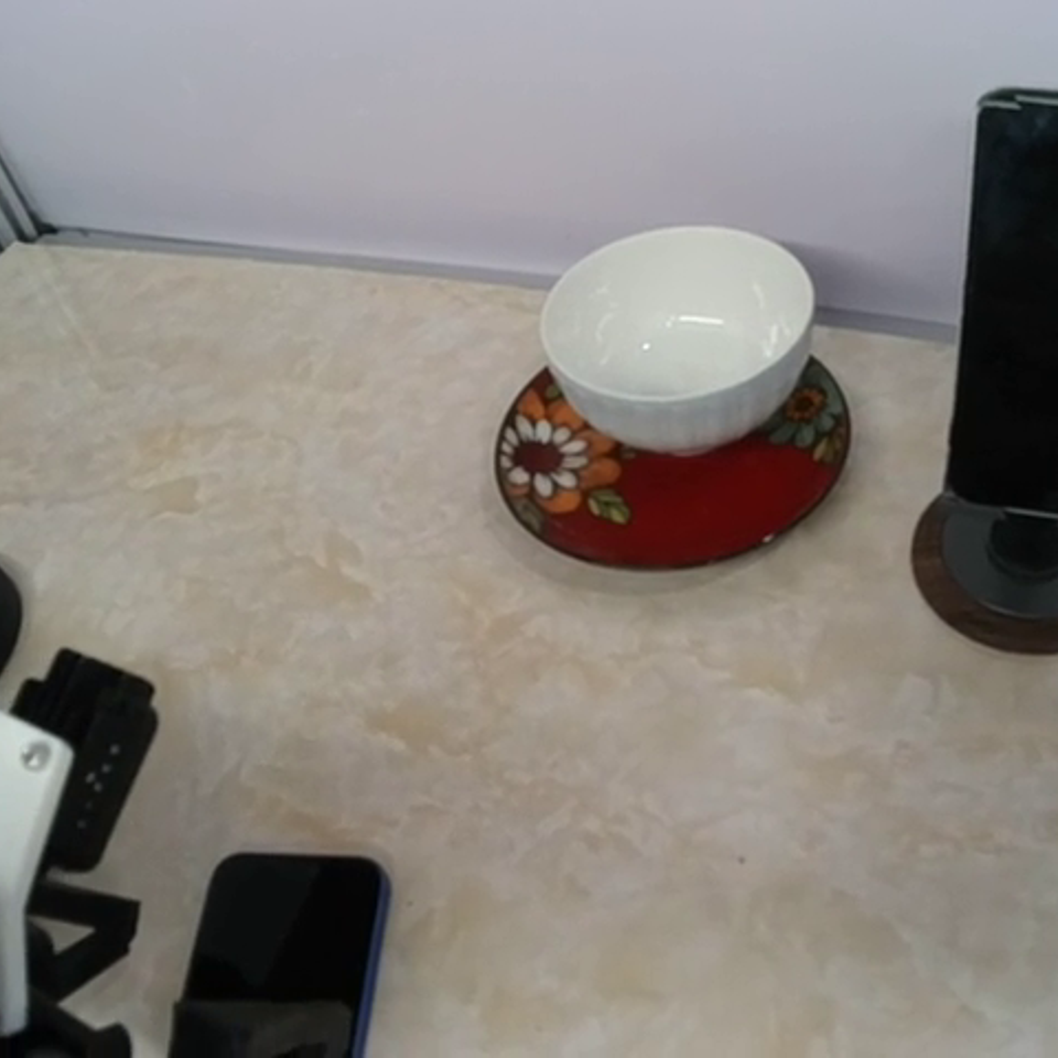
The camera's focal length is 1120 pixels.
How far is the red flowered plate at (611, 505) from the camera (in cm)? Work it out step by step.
True span ≈ 15.4 cm
Opposite edges: (496, 474), (844, 459)
Apparent span = √((844 - 496)² + (474 - 459)²) = 348 px
Distance = focal length · true span / apparent span = 1120 · 15.4 / 348 = 49.6 cm
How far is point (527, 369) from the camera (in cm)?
57.7
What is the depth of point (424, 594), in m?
0.489
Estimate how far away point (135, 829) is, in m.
0.432
